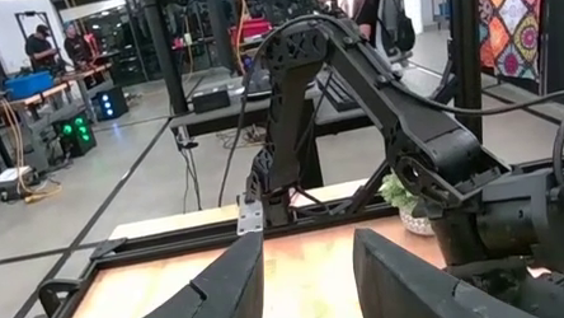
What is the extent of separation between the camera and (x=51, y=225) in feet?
10.163

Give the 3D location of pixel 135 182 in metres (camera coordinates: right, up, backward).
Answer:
(-1.330, -0.215, -3.668)

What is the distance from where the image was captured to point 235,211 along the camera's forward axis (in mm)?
893

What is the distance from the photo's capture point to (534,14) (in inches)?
139.34

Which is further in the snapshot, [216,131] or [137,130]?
[137,130]

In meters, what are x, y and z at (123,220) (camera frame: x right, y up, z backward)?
(-1.167, -0.455, -2.973)

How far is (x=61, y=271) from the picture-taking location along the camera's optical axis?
8.047ft

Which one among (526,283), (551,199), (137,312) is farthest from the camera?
(137,312)

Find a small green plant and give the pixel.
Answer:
(407,196)

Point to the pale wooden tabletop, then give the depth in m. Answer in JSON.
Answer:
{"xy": [302, 281], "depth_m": 0.643}

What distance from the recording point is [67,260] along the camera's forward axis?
2.574 meters

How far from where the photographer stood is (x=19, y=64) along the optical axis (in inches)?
190.94

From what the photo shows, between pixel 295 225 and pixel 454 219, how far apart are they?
43.6cm

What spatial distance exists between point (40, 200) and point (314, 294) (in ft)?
12.553

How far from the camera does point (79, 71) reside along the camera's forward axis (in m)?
5.183

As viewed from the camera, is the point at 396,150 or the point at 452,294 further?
the point at 396,150

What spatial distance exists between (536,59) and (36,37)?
5.317 metres

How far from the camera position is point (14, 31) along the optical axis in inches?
190.29

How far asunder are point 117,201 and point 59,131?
1949mm
